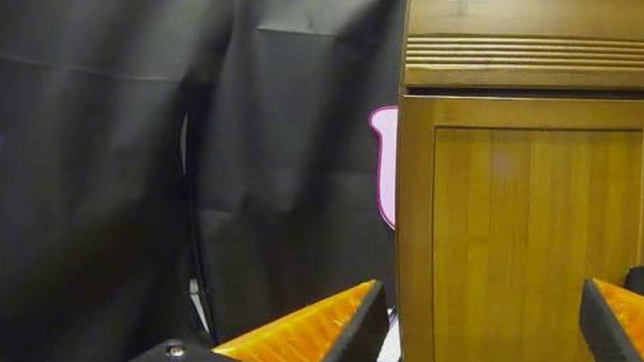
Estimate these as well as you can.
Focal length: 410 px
- how far away is the spot at pixel (513, 288) from the camera in this shot
- 34.6 centimeters
- Give the depth of the spot at pixel (569, 34) relative to the camera.
- 29.6 centimeters
- farther from camera: the spot at pixel (179, 54) than the spot at pixel (582, 44)? (yes/no)
- yes
- Depth estimate for the spot at pixel (200, 186), please.
- 67.9 centimeters
- quick check: the spot at pixel (498, 200) or the spot at pixel (345, 282) closer to cam?
- the spot at pixel (498, 200)
- Taking depth into account, what's the distance between the spot at pixel (582, 44) and the spot at pixel (179, 54)?
- 57.9 centimeters
